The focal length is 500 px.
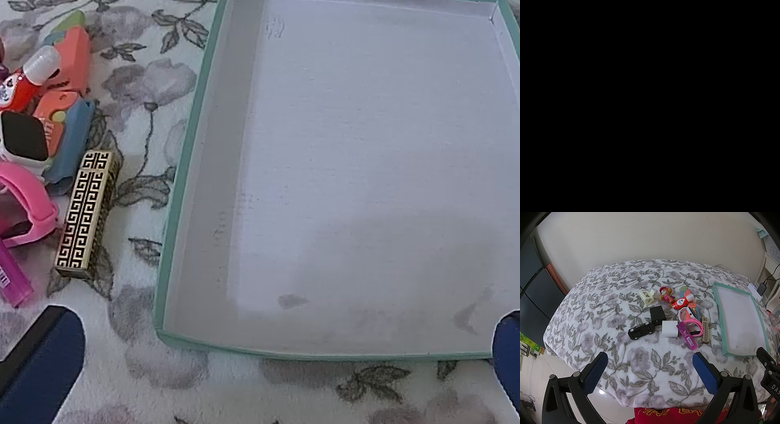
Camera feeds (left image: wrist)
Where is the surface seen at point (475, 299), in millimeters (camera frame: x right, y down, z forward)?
(118, 50, 252)

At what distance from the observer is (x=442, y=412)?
0.23 meters

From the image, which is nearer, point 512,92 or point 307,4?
point 512,92

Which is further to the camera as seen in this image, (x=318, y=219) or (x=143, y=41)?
(x=143, y=41)

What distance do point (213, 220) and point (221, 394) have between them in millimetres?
98

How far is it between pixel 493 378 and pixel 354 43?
0.25 m

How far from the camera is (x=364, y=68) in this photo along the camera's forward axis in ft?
1.11

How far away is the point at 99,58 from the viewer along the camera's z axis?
35.2 centimetres

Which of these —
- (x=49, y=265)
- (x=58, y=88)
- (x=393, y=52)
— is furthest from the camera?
(x=393, y=52)

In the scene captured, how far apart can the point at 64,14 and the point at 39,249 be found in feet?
0.72

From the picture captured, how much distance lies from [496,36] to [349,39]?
0.13 meters

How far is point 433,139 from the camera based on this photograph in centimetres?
30.4

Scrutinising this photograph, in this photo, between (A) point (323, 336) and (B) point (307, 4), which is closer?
(A) point (323, 336)

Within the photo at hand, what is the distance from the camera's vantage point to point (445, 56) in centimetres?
34.3

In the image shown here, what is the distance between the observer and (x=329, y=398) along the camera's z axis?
0.761 ft

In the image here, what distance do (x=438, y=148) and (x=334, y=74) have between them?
9.0 cm

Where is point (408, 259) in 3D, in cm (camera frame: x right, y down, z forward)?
(8.2, 2.8, 26.5)

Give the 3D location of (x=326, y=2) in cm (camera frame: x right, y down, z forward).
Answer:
(5.4, -16.8, 37.3)

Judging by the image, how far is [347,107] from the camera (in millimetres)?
320

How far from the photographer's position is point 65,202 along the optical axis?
291 mm

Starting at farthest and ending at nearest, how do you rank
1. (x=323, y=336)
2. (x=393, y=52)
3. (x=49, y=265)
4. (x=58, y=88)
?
(x=393, y=52) → (x=58, y=88) → (x=49, y=265) → (x=323, y=336)

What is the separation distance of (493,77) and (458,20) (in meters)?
0.07

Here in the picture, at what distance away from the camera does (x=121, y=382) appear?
237 mm
